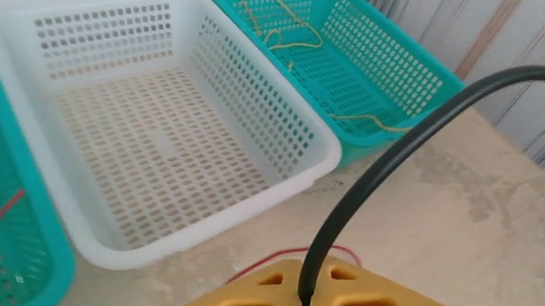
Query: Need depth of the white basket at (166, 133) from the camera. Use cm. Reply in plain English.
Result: It's about 50.0 cm away.
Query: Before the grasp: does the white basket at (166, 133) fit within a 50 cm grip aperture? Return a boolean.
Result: True
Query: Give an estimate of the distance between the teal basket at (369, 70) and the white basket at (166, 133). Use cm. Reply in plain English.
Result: Around 36.3 cm.
